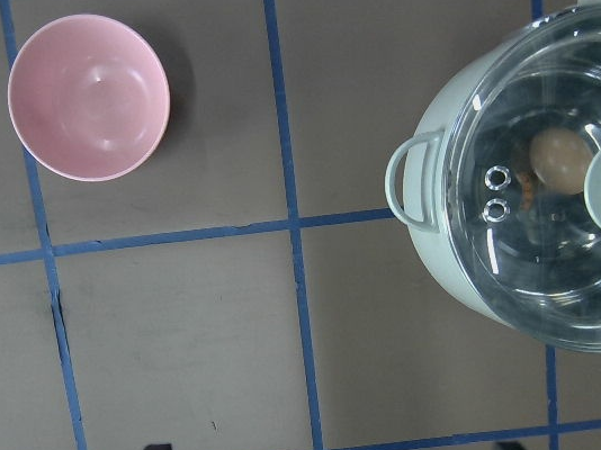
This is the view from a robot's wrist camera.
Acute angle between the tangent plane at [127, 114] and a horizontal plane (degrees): 2
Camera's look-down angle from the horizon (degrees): 86
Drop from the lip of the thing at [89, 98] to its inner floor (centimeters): 4.8
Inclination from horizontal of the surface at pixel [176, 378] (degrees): 0
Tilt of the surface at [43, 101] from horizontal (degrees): 61
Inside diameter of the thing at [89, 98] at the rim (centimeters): 12.5
